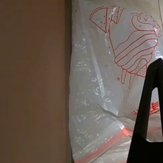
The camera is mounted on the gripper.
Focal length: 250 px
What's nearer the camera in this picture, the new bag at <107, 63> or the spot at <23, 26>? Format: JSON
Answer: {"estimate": "spot at <23, 26>"}
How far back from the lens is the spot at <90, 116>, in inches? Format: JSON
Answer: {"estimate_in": 24.6}
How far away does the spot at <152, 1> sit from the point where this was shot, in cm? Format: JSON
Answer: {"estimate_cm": 84.3}
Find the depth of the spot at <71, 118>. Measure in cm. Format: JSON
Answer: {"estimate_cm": 62.5}
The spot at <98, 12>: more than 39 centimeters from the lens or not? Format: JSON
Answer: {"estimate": true}
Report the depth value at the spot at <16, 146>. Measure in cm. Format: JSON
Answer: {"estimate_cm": 35.3}
